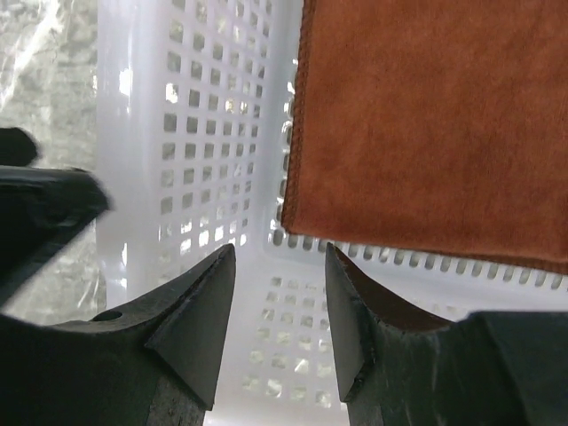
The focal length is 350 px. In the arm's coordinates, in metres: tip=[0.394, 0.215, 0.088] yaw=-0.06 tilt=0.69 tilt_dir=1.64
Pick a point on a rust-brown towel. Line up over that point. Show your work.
Rust-brown towel: at (430, 132)
Spot straight below the gripper: (292, 225)
Gap right in the image ≈ 0.073 m
Gap up in the image ≈ 0.052 m
Image right, in the arm's axes = (cos(yaw), sin(yaw)) = (cos(-0.06), sin(-0.06)) = (0.998, -0.060)
Image up, in the arm's axes = (-sin(yaw), cos(yaw)) = (0.060, 0.998)
Move = gap right × image right + gap up × image up = 0.073 × (0.998, -0.060) + 0.052 × (0.060, 0.998) = (0.076, 0.048) m
Target = tip + move = (0.394, 0.215) + (0.076, 0.048) = (0.470, 0.263) m
Length of the move = √(0.076² + 0.048²) = 0.090 m
Lined up before the move (within 0.02 m)? 0.090 ≥ 0.02, so no
